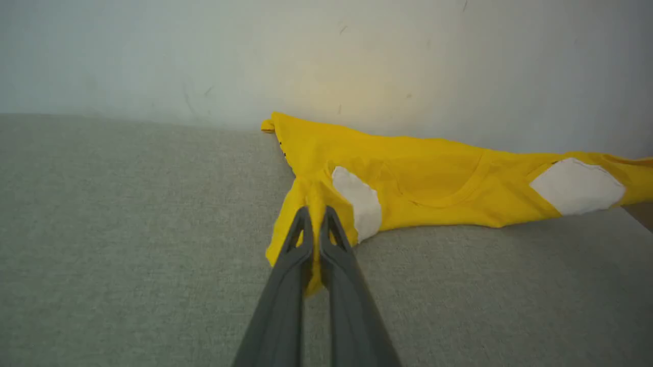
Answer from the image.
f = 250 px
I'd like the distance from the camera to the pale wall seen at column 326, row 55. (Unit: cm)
I'd estimate 40.0 cm.
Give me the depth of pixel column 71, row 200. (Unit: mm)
Close to 194 mm.
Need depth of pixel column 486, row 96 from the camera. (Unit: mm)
I'd estimate 492 mm.
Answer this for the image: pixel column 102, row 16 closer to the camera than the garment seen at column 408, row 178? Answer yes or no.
no
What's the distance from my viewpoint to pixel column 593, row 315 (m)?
The camera is 0.219 m from pixel column 593, row 315.
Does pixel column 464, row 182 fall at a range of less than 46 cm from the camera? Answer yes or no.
yes
